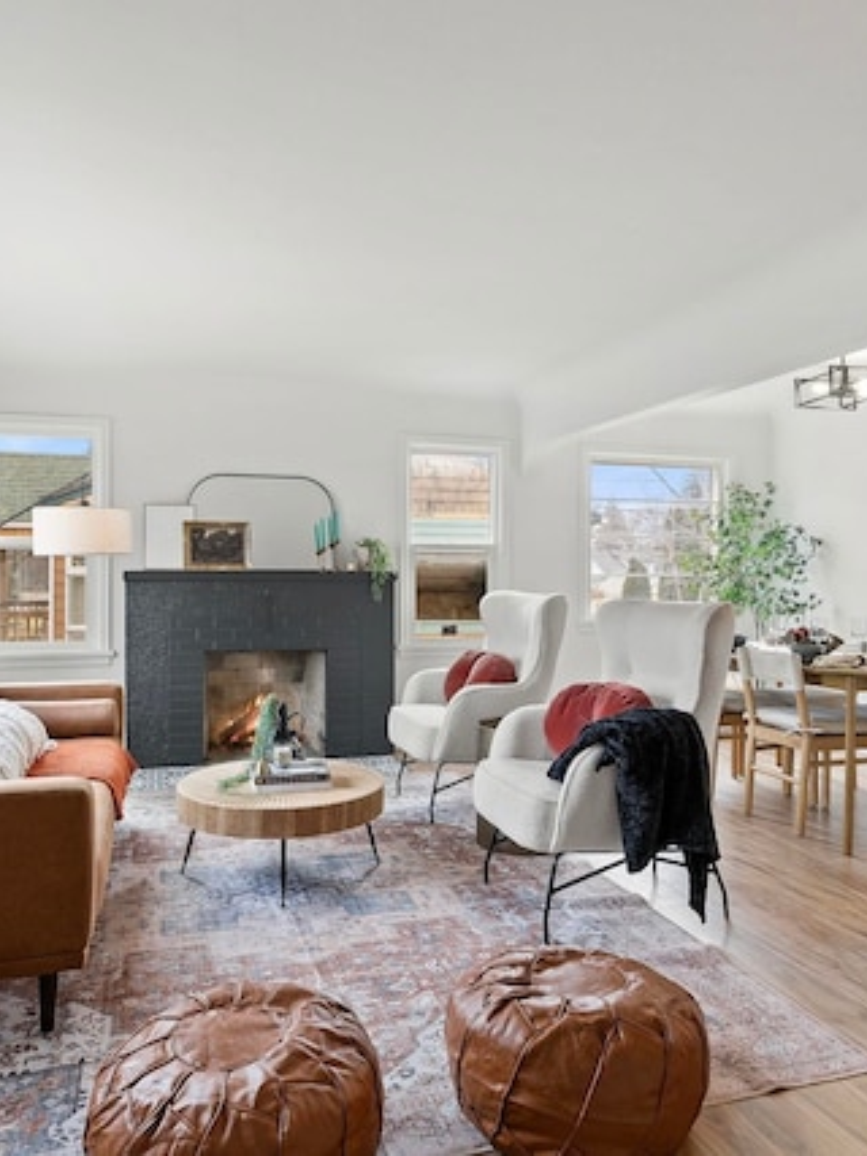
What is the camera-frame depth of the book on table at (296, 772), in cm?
368.8
